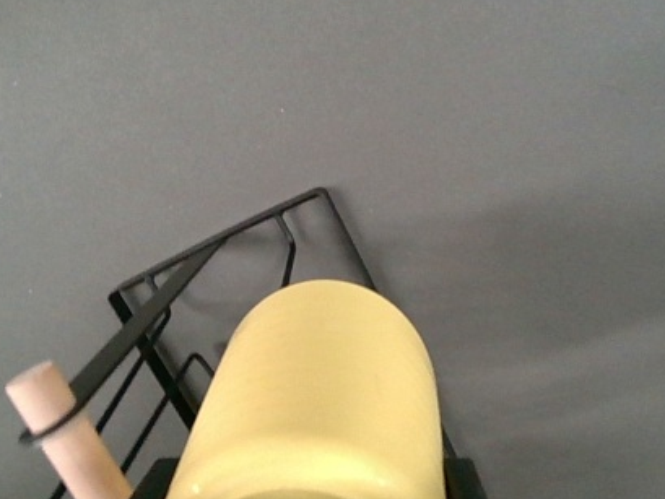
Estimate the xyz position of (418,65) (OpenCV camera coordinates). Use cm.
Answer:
(4.1, -8.7, 30.2)

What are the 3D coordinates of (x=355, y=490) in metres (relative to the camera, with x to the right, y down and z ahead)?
(0.004, 0.044, 0.113)

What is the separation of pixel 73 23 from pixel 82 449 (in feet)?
0.73

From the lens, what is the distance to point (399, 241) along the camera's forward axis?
0.33m

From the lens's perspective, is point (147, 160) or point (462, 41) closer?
point (462, 41)

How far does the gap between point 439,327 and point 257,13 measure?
184 mm

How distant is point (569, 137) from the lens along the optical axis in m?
0.31

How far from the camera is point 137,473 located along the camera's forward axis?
14.96 inches

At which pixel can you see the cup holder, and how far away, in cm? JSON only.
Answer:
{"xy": [223, 254], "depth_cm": 33.6}

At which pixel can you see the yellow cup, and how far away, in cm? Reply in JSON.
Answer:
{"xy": [308, 434], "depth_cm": 11.7}

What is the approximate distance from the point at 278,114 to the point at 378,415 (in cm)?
21.5

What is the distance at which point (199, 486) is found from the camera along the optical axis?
0.379 feet

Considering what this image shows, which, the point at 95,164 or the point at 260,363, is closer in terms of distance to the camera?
the point at 260,363

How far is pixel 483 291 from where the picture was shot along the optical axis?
0.33 metres

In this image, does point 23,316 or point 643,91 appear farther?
point 23,316

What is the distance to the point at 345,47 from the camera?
0.30m

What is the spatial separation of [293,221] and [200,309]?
0.07 meters

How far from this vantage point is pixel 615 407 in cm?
34.4

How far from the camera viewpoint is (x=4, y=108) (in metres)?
0.32
